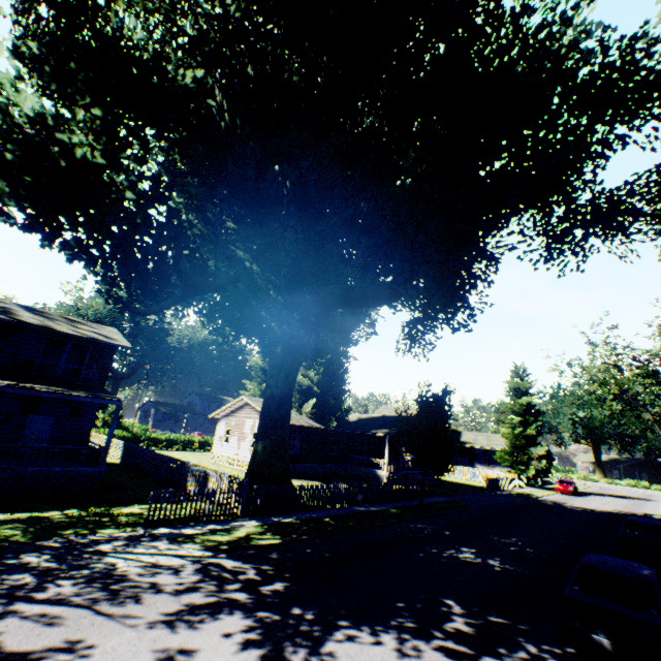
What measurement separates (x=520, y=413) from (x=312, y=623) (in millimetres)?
45085

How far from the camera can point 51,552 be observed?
29.8ft

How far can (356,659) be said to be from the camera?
239 inches

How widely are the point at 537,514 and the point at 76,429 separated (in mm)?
30676

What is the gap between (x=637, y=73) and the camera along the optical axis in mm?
13273

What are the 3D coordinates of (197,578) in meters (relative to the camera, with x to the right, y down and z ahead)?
(-3.42, 6.39, 8.51)

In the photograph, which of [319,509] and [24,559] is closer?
[24,559]

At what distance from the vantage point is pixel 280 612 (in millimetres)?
7340

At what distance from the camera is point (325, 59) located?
655 inches

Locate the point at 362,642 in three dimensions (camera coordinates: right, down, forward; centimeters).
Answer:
(63, 622, 658)

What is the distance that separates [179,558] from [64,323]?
18.9 metres

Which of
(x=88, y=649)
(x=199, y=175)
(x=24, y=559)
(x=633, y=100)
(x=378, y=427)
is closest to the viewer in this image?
(x=88, y=649)

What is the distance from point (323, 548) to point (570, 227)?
1960 cm

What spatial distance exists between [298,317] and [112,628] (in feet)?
35.9

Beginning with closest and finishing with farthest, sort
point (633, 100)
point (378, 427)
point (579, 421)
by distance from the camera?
point (633, 100), point (378, 427), point (579, 421)

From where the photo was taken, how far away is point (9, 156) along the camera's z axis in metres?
11.3

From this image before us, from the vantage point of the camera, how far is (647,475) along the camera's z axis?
72688 millimetres

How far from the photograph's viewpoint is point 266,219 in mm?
13461

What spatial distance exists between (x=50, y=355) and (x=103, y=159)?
59.4ft

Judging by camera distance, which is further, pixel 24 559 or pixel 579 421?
pixel 579 421

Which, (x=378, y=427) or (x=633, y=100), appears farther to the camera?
(x=378, y=427)

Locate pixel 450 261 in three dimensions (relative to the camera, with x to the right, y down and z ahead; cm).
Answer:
(581, -332, 1596)

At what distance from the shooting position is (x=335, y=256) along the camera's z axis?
14.6 m
